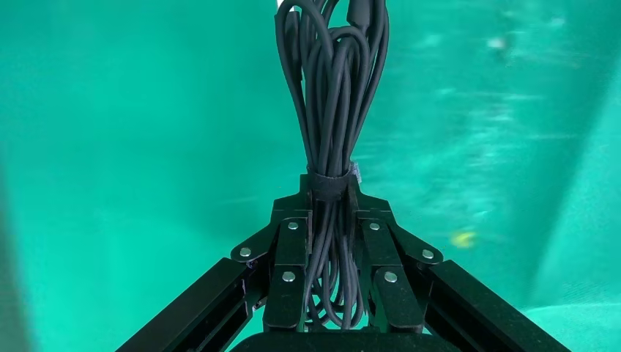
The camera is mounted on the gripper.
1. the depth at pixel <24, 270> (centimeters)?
32.3
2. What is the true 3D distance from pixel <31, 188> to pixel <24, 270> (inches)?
4.0
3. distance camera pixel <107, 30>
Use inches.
8.8
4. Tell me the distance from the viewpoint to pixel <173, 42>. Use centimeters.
21.6
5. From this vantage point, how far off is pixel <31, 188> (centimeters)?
28.6
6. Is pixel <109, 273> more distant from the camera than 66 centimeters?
no
